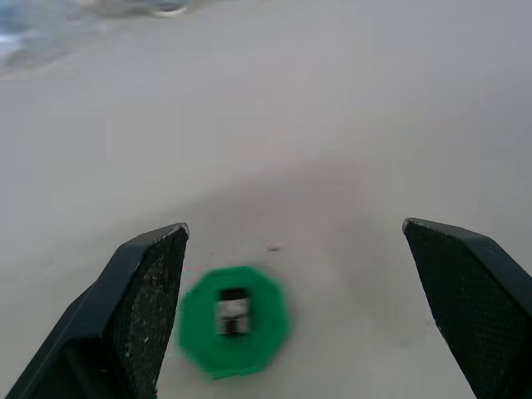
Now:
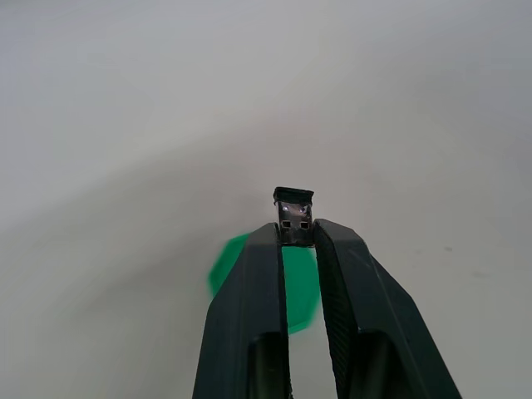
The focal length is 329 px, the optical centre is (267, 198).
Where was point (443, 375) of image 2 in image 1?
on the gripper
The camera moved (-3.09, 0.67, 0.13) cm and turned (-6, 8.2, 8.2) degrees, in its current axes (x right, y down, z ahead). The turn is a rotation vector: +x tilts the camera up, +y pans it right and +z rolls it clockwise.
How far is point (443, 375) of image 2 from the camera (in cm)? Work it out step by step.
Match in image 1: it moves with the camera, so can't triangulate
Depth by eye: about 5.5 cm
